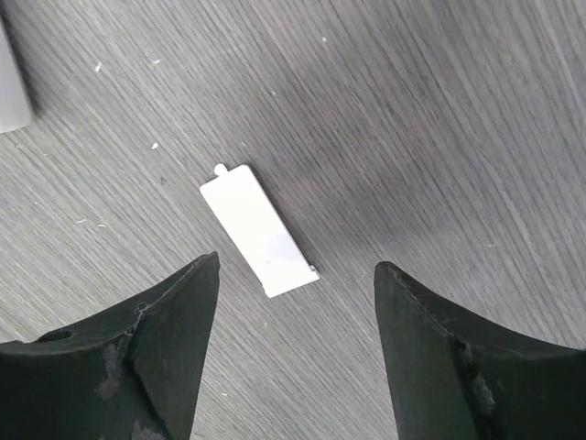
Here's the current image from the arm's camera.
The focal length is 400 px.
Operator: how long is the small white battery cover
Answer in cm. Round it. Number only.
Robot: 7
